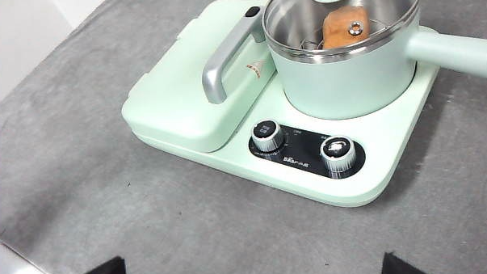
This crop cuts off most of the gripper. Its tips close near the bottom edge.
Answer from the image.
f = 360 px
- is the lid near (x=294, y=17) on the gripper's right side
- Yes.
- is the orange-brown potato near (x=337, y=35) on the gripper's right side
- Yes.
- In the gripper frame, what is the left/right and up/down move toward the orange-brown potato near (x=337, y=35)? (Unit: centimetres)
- You'd move 8.1 centimetres to the right and 7.4 centimetres up.
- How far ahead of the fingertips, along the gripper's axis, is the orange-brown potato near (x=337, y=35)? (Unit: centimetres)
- Estimated 27.5 centimetres.
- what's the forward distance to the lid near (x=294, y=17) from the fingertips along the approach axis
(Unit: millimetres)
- That'd be 320 millimetres.
